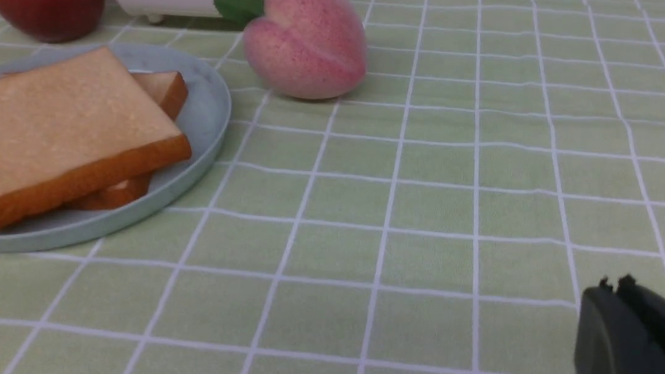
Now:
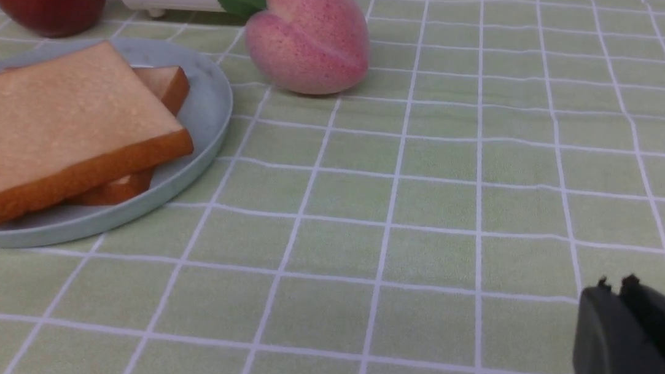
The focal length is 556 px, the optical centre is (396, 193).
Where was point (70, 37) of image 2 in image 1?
[69, 42]
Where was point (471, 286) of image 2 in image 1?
[468, 290]
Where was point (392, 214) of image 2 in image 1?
[389, 218]
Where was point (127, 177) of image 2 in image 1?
[125, 181]
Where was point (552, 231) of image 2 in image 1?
[549, 235]
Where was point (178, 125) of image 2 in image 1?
[177, 130]
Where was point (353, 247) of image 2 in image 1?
[351, 251]
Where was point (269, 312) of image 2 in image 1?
[266, 316]
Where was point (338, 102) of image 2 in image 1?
[336, 107]
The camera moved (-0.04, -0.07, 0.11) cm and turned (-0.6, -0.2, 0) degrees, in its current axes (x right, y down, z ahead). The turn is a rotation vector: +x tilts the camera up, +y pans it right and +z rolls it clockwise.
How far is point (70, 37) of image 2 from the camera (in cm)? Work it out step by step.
Same point in image 1: (69, 42)
Lens distortion: small
Without the rotation = (69, 42) rotated by (0.6, 0.2, 0) degrees = (71, 36)
Parallax in x = 71 - 70 = 1 px, too small to triangulate
Estimated depth ≈ 43.6 cm
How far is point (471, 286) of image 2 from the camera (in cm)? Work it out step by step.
Same point in image 1: (468, 290)
Lens distortion: small
Without the rotation = (468, 290) rotated by (0.6, 0.2, 0) degrees = (470, 284)
Parallax in y = 284 - 286 = -2 px, too small to triangulate
Estimated depth ≈ 26.4 cm
